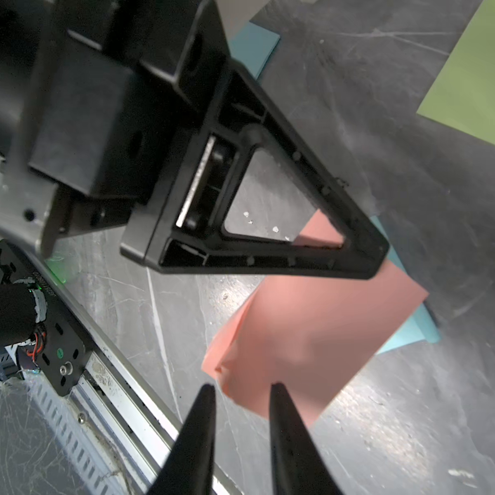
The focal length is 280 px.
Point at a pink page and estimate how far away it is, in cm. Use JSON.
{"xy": [308, 328], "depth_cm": 10.8}
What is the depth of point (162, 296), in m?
0.256
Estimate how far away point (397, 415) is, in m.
0.175
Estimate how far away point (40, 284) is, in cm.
32.6
